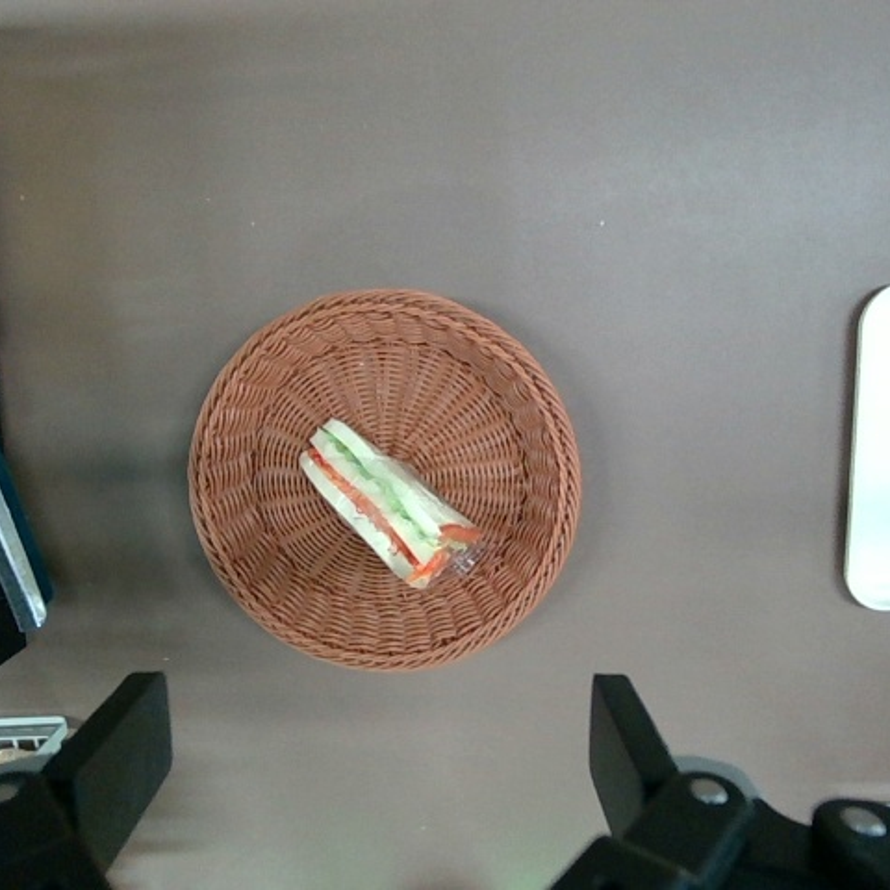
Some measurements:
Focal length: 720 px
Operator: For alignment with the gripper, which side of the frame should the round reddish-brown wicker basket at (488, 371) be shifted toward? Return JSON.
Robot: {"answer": "left"}
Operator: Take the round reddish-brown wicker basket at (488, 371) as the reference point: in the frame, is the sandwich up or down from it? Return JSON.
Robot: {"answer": "down"}
